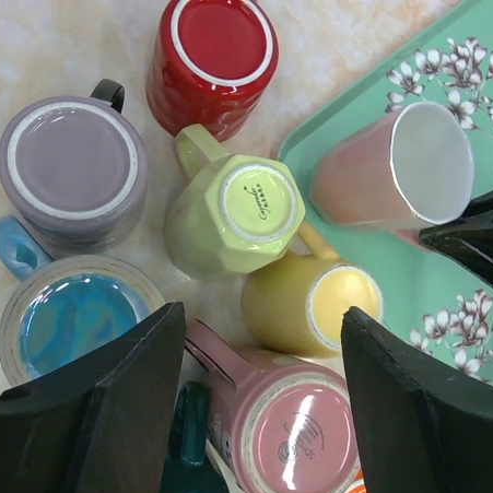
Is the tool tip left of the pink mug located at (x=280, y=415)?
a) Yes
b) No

a) Yes

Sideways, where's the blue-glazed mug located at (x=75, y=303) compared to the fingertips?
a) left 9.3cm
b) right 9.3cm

a) left 9.3cm

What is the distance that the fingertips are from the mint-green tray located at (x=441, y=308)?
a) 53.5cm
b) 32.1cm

b) 32.1cm

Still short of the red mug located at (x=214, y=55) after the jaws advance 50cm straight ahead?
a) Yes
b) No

b) No

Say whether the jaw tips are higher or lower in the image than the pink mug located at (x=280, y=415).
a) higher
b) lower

a) higher

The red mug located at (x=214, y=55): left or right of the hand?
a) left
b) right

a) left

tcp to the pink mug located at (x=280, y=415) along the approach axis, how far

0.7cm

